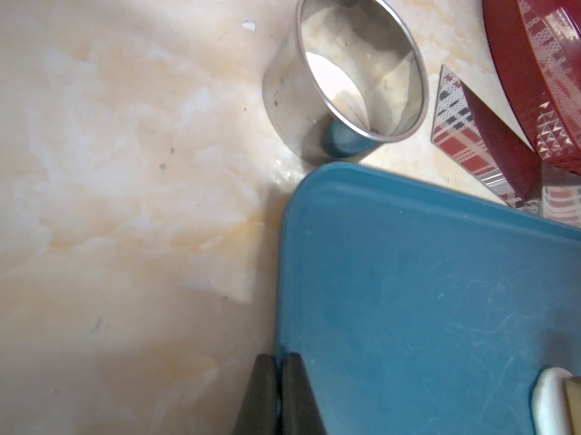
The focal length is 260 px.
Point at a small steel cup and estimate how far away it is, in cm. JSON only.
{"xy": [344, 86], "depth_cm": 14.8}
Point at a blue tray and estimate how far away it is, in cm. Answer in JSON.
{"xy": [440, 293], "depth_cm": 13.6}
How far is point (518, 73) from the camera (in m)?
0.220
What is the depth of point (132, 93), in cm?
10.1
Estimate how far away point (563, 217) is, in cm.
21.8
